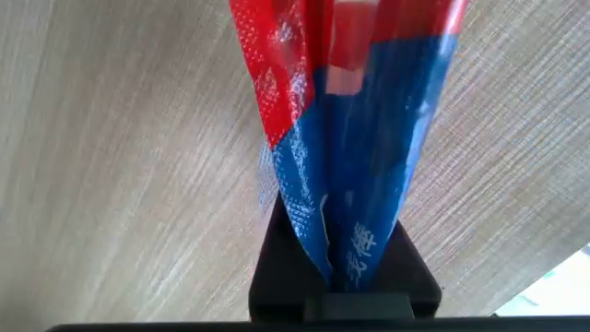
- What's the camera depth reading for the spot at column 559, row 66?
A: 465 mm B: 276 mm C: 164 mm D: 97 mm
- C
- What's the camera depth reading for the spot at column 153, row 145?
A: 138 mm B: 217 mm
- B
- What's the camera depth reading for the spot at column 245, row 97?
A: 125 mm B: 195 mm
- B
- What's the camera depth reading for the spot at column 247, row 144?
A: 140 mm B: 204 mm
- B
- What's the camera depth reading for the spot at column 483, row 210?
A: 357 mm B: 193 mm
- B
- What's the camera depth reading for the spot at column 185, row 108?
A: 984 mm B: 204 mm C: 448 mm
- B
